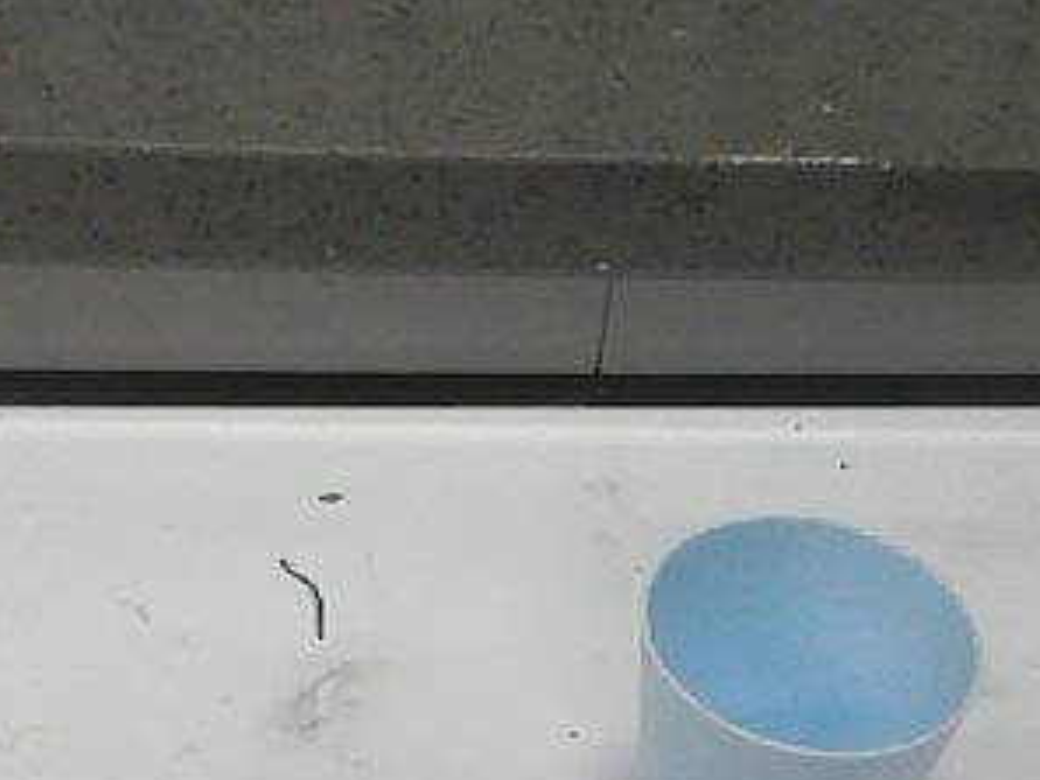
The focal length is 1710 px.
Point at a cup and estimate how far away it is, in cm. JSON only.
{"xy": [807, 655], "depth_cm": 42.9}
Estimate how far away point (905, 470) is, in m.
0.559
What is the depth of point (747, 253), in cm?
53.4
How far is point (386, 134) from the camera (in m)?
0.507
